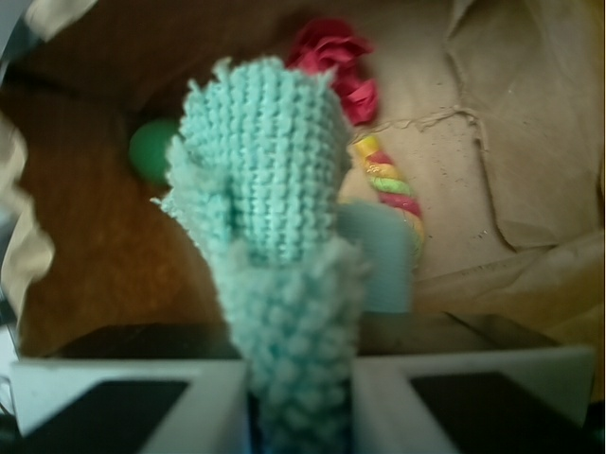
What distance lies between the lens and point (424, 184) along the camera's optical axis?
171 millimetres

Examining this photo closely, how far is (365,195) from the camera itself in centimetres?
17.8

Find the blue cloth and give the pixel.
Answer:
(276, 218)

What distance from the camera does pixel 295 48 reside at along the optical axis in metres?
0.153

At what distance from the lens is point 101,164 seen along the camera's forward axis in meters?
0.164

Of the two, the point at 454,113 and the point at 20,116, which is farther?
the point at 454,113

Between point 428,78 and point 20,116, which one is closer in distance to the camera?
point 20,116

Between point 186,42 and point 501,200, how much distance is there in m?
0.188

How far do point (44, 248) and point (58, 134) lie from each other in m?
0.074

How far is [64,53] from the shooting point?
12.1 cm

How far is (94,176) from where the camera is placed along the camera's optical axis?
16.1cm

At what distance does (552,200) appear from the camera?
150 mm

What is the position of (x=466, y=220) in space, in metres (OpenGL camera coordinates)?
(0.097, 0.006, -0.167)

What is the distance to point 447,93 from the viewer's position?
0.161m

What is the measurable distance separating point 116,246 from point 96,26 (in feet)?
0.355

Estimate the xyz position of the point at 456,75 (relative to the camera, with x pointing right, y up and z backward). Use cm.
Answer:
(8.9, 8.2, -15.8)

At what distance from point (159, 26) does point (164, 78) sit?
3.8cm
